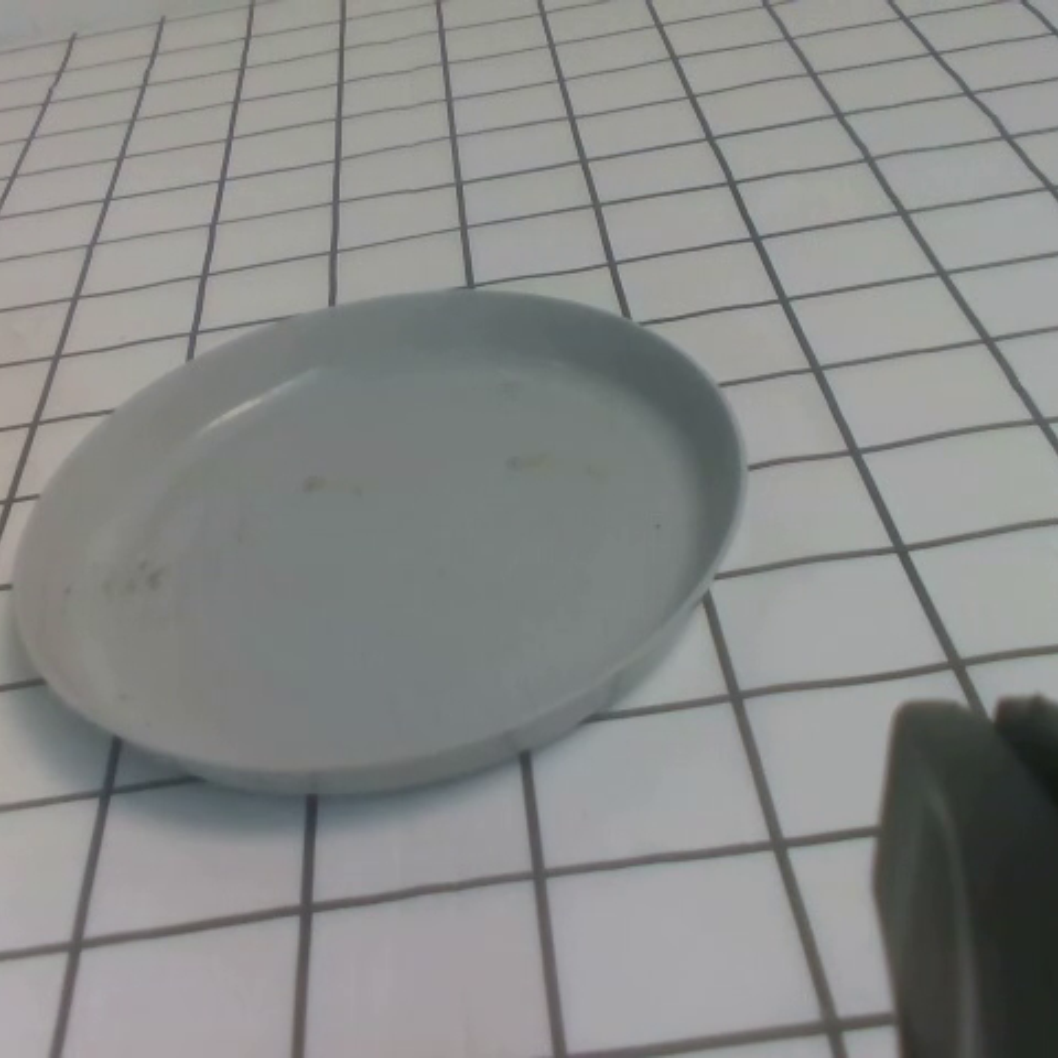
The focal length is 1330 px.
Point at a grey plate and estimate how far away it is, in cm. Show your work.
Position in the image: (389, 538)
Opposite edges: (18, 623), (743, 466)
Apparent span = √((743 − 18)² + (623 − 466)²) = 742 px
Real span ≈ 18.7 cm
Depth = focal length × real span / apparent span = 1330 × 18.7 / 742 = 33.5 cm
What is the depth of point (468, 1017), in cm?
25.3
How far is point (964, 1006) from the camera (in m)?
0.070
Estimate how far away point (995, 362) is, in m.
0.381
